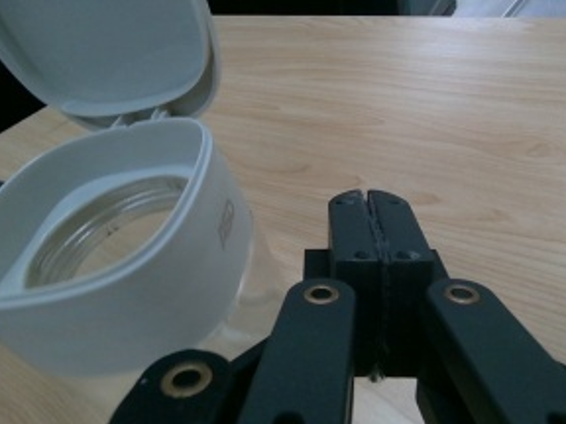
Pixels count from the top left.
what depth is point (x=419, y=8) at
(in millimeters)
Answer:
around 1580 millimeters
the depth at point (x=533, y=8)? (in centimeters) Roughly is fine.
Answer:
around 166 centimeters
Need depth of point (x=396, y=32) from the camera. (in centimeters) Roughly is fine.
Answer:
around 40 centimeters
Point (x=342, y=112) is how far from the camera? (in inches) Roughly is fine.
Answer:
around 13 inches
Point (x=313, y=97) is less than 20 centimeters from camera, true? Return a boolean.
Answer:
false
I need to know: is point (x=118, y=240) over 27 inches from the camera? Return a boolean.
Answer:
false
